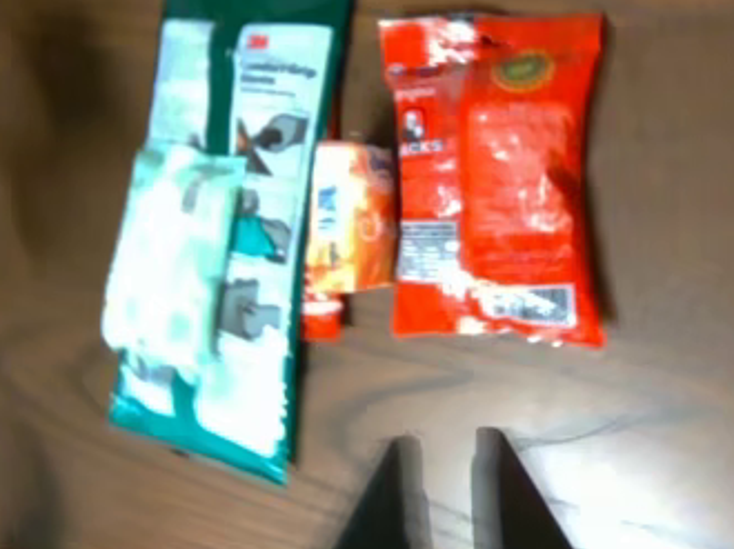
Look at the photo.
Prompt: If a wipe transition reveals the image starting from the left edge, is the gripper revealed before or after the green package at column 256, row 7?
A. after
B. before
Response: A

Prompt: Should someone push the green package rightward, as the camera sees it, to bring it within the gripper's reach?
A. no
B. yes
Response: B

